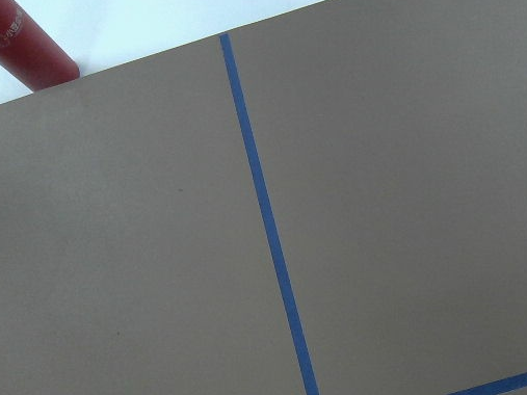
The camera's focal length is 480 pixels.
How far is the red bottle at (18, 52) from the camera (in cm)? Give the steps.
True size ≈ 6.0 cm
Edges: (4, 67), (42, 30)
Apparent size = √((42 − 4)² + (67 − 30)²) = 53 px
Distance from the camera = focal length × true size ÷ apparent size = 480 × 6.0 ÷ 53 = 54.3 cm
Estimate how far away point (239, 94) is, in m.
0.47
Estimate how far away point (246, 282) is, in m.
0.43
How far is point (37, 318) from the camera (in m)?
0.44
